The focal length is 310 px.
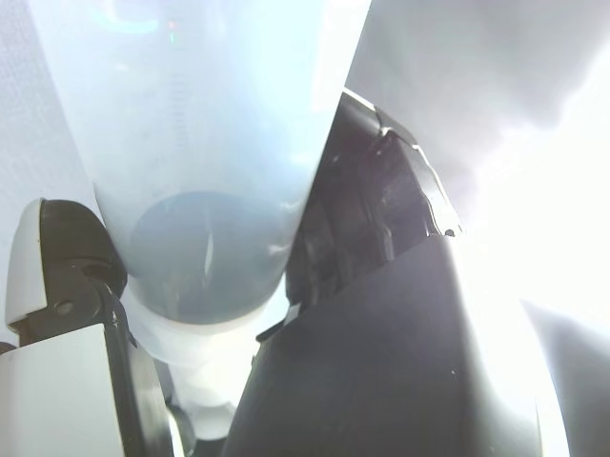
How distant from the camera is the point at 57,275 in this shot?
0.244ft

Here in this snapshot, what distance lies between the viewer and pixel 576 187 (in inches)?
12.11

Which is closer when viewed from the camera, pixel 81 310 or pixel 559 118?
pixel 81 310

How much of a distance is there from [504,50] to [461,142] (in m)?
0.086

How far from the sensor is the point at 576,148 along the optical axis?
0.283 meters

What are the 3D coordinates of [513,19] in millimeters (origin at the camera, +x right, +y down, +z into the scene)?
(153, -175, 244)

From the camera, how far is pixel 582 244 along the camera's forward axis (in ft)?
1.130

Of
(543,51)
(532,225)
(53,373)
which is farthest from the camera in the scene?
(532,225)

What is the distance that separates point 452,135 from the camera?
0.318 metres

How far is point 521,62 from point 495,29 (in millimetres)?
35

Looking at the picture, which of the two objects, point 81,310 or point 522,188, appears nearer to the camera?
point 81,310

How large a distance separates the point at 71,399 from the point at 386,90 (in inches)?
13.08

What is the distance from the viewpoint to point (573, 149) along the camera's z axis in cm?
28.4

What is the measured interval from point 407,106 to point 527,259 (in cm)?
24.5

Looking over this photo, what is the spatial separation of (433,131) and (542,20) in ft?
0.392

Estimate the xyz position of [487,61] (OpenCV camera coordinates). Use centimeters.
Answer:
(14.3, -15.3, 26.7)

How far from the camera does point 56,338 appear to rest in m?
0.066

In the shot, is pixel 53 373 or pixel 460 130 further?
pixel 460 130

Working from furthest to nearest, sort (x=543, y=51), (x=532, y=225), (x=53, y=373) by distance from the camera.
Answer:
(x=532, y=225)
(x=543, y=51)
(x=53, y=373)

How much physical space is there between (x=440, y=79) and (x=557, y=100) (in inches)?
3.93

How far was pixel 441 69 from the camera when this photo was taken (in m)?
0.285

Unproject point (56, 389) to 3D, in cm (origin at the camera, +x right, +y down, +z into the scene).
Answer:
(-5.4, 3.1, 6.1)

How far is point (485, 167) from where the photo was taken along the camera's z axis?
327 mm
